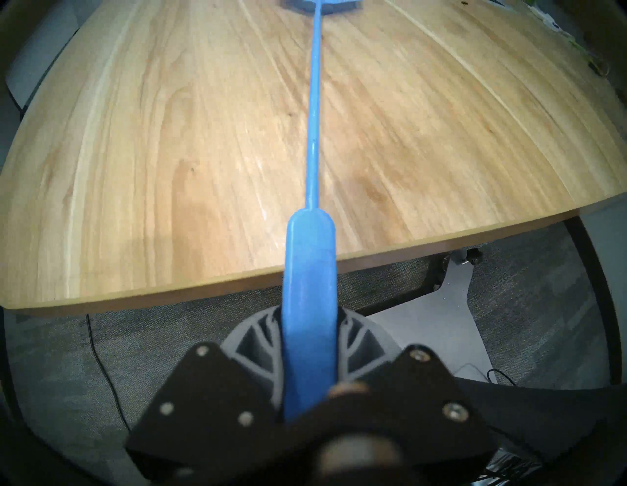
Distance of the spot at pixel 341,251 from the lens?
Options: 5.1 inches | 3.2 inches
5.1 inches

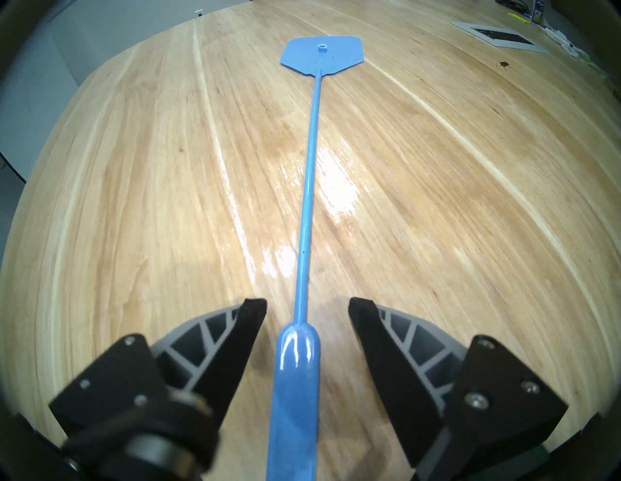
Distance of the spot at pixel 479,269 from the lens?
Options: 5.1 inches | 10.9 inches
5.1 inches

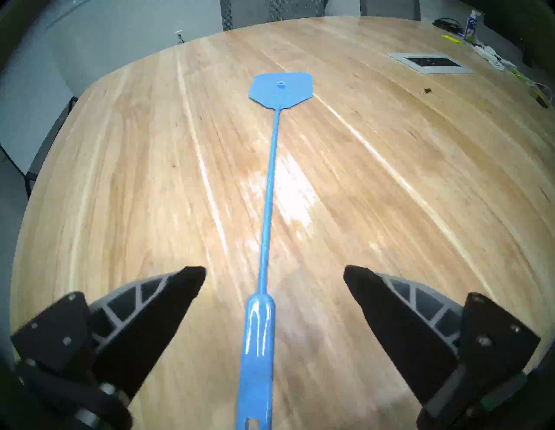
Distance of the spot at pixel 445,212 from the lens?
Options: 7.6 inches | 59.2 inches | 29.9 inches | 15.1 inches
7.6 inches

